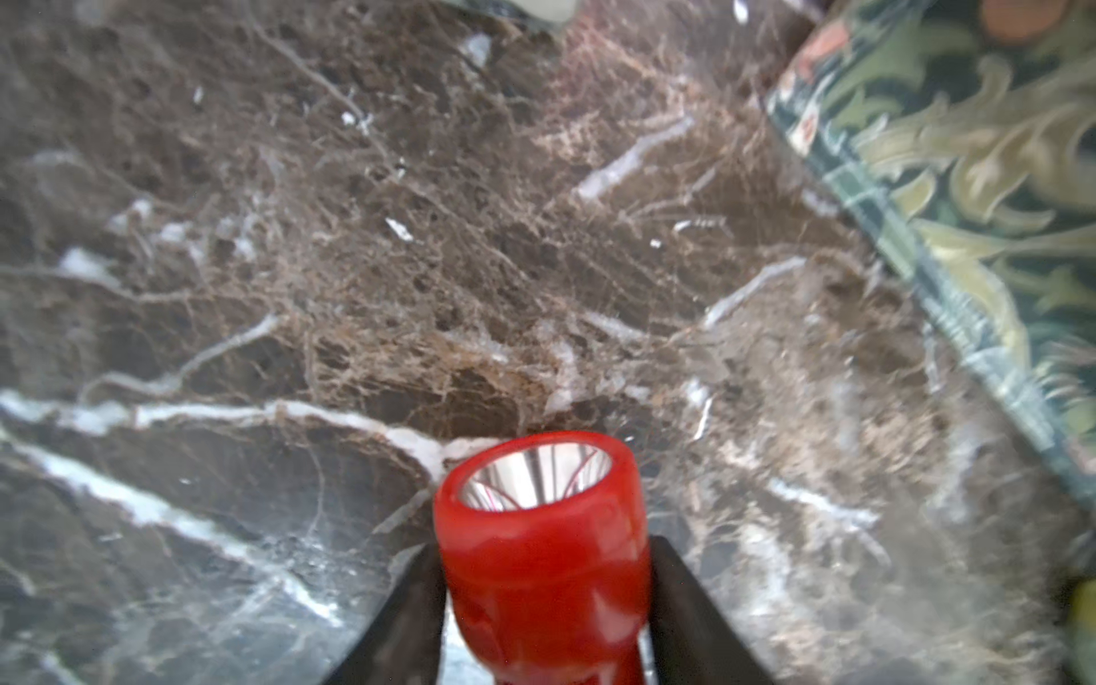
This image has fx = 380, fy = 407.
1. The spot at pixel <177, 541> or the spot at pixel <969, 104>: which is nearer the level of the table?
The spot at pixel <177, 541>
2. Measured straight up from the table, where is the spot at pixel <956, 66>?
3 centimeters
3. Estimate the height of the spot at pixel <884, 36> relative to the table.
2 centimeters
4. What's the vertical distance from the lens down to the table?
11 centimeters
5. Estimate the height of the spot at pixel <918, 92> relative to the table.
2 centimeters
